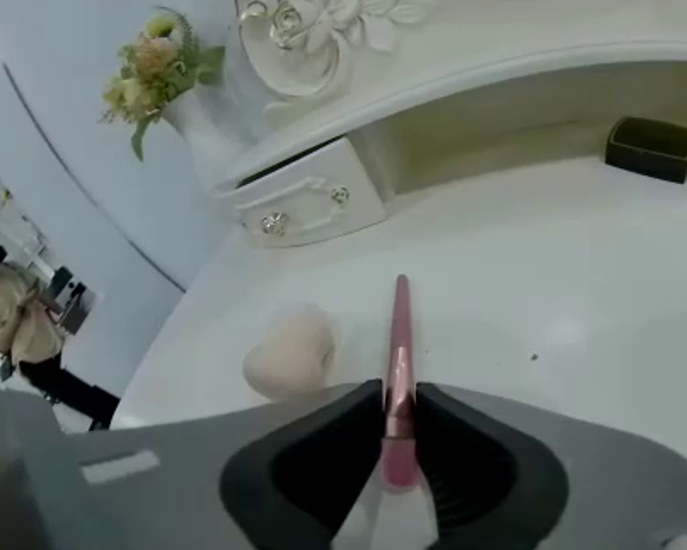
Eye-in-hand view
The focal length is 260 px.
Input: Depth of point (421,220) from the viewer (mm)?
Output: 188 mm
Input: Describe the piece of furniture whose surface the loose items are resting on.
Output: It is a glossy white dressing table with a small drawer and carved floral decoration.
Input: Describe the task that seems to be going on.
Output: The gripper seems to be picking up or putting down a slim pink makeup brush.
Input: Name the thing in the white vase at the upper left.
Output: It is a bunch of flowers with green leaves.
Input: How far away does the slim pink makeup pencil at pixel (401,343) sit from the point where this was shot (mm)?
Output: 122 mm
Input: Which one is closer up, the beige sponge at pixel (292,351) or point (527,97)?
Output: the beige sponge at pixel (292,351)
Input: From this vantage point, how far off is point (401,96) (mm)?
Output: 138 mm
